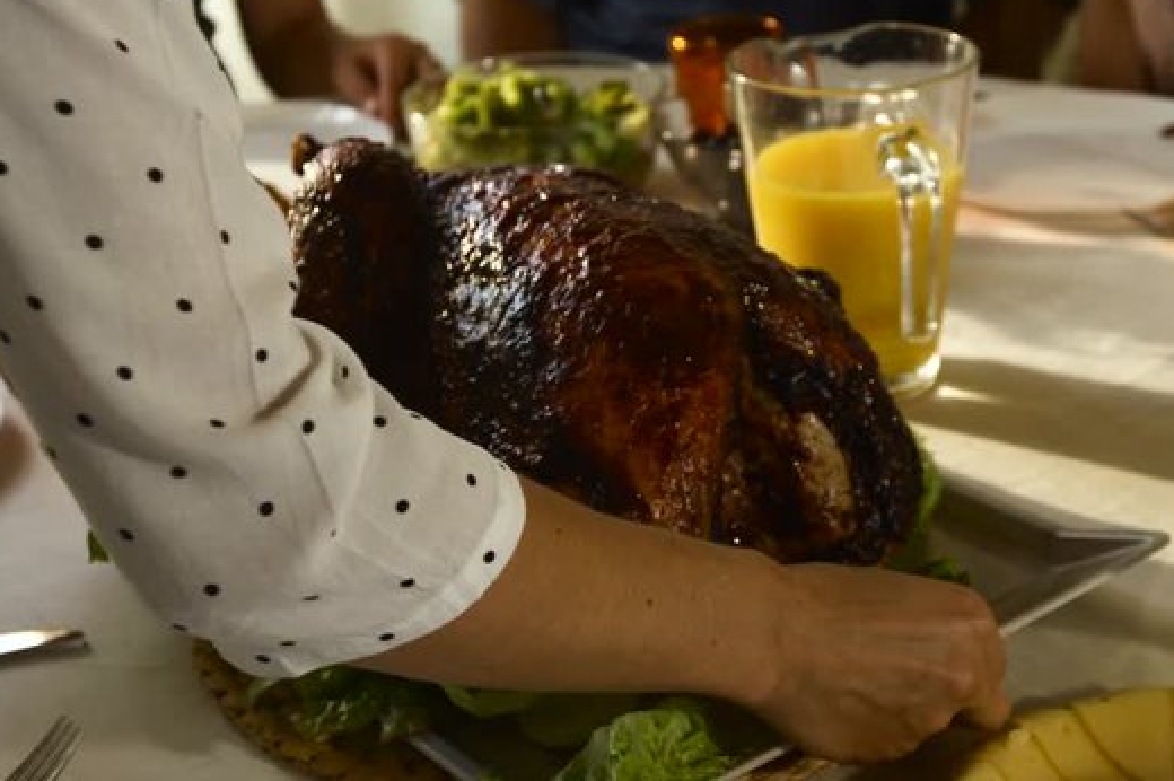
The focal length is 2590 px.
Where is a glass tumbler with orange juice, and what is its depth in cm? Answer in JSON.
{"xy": [863, 172], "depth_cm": 171.9}
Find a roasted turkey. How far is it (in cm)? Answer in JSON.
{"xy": [610, 348], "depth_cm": 138.2}
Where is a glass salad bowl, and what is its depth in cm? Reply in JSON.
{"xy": [538, 113], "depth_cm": 192.7}
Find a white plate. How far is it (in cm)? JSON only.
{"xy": [1084, 150], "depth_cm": 200.7}
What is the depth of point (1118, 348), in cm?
169.9
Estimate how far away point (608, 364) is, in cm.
137.8
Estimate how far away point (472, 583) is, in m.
1.179
